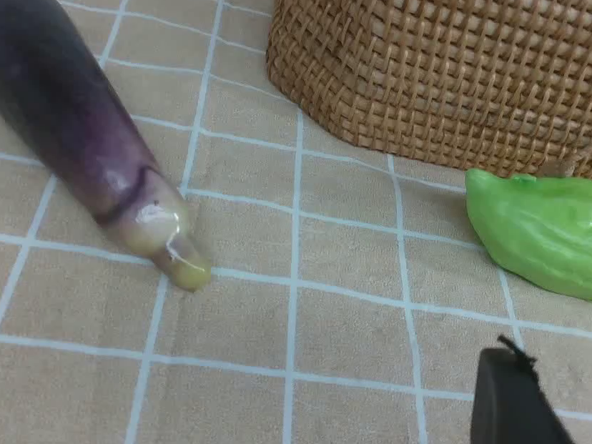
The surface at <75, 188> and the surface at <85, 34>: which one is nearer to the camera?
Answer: the surface at <75, 188>
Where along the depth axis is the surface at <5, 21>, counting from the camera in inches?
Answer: about 10.8 inches
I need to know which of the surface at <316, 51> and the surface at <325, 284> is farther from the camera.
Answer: the surface at <316, 51>
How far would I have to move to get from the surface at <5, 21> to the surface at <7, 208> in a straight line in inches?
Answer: about 3.1 inches
